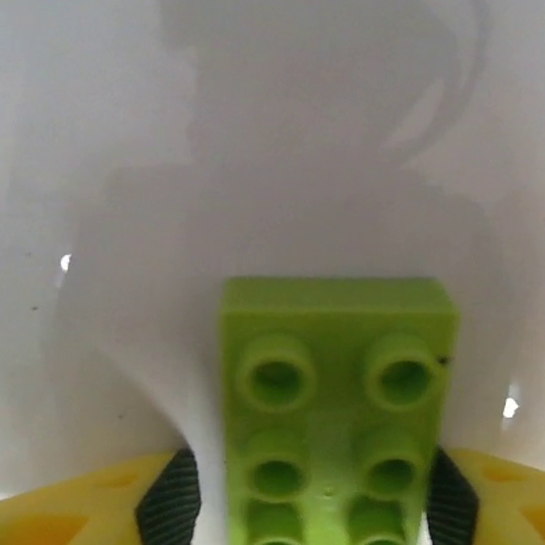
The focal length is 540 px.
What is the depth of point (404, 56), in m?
0.063
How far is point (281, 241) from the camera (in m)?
0.072
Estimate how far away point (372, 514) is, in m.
0.083
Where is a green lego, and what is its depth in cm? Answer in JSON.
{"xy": [334, 364], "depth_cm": 7.1}
